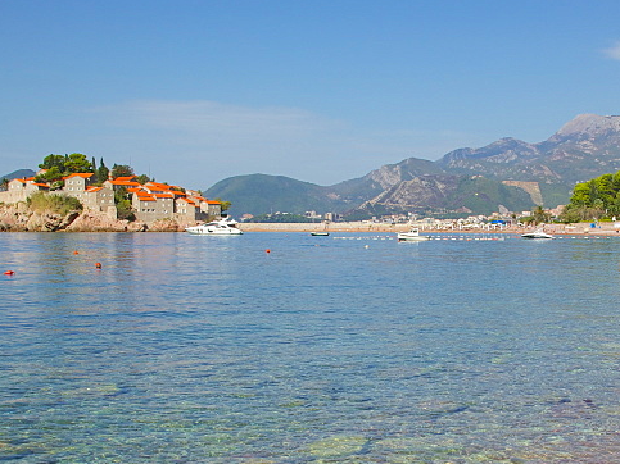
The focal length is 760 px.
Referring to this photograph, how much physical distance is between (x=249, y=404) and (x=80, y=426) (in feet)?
9.32

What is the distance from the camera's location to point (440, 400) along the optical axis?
13.6 meters

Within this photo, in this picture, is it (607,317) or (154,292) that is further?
(154,292)

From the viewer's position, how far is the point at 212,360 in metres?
18.6

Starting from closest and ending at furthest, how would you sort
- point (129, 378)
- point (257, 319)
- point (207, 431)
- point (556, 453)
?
point (556, 453) → point (207, 431) → point (129, 378) → point (257, 319)

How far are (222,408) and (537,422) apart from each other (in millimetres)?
5457

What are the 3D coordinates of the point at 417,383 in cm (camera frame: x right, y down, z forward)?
(219, 310, 1519)

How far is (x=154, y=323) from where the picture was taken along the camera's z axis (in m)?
26.1

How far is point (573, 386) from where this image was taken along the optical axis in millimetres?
14345

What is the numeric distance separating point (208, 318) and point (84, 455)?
662 inches

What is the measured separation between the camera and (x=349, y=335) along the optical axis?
2260 cm

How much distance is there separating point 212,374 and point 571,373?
25.5ft

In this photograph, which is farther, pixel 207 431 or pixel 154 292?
pixel 154 292

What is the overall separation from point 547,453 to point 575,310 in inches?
742

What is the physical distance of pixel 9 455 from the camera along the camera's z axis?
432 inches

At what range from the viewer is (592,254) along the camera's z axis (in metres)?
75.3

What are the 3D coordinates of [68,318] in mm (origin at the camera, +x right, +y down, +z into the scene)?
(-8404, 3131, 28039)

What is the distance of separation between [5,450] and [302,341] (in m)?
11.0

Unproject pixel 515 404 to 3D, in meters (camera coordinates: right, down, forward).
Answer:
(3.66, 3.08, 13.11)

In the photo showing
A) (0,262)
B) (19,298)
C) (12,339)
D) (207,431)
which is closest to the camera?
(207,431)

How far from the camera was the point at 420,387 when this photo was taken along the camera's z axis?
1480 centimetres

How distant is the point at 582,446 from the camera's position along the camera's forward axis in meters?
10.2

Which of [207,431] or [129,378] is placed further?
[129,378]
